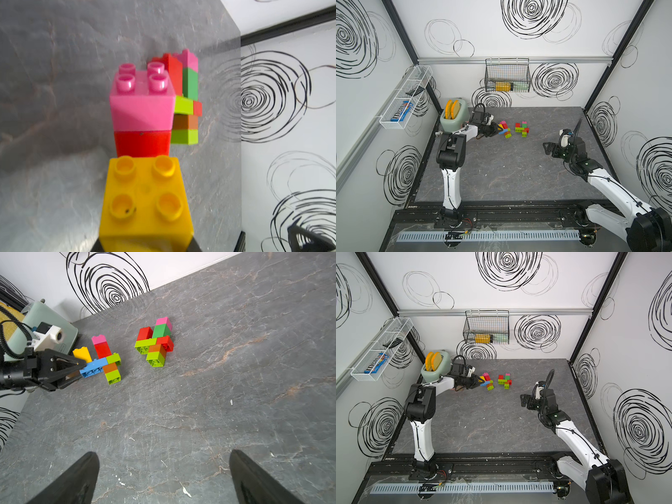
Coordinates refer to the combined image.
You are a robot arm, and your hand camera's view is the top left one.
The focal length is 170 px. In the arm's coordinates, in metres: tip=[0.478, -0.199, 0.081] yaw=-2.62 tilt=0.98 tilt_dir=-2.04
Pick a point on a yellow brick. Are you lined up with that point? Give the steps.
Yellow brick: at (145, 200)
Where the gripper would land if lowered vertically: (77, 200)
Offset right in the picture ≈ -0.021 m, ignoring height (the point only appears right of the landing spot because of the viewpoint)
Offset up in the picture ≈ 0.026 m
Picture right, in the arm's axes = (cos(yaw), sin(yaw)) = (cos(-2.62), sin(-2.62)) = (-0.867, -0.498)
Picture up, in the arm's axes = (-sin(yaw), cos(yaw)) = (0.498, -0.867)
Move = offset right × picture right + offset up × picture up = -0.021 × (-0.867, -0.498) + 0.026 × (0.498, -0.867) = (0.031, -0.012) m
New position = tip + move = (0.478, -0.199) + (0.031, -0.012) = (0.509, -0.211) m
Length of the move = √(0.031² + (-0.012)²) = 0.033 m
Lined up (within 0.02 m)? 0.033 ≥ 0.02, so no
